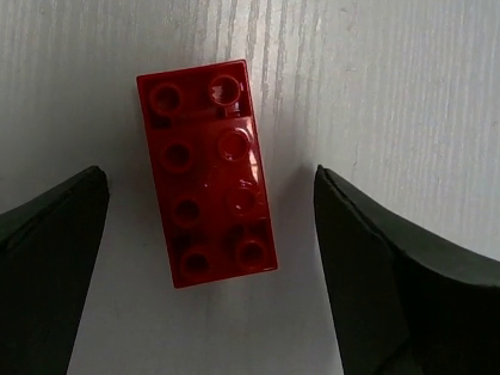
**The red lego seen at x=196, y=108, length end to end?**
2.4in

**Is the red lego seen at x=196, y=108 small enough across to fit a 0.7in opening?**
No

